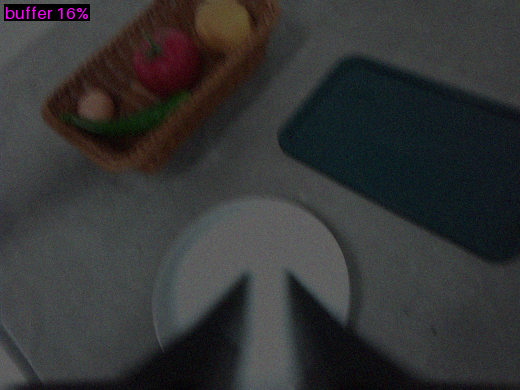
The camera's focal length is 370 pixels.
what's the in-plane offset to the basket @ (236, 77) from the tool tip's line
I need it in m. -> left 0.038 m and up 0.041 m
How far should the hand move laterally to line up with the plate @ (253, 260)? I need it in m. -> left 0.014 m
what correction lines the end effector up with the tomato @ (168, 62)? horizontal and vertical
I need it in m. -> left 0.116 m and up 0.060 m
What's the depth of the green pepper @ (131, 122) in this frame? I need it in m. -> approximately 0.451 m
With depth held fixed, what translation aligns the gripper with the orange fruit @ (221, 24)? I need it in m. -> left 0.056 m and up 0.103 m
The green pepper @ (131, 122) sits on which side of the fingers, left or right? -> left
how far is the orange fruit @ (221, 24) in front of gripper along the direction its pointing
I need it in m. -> approximately 0.395 m
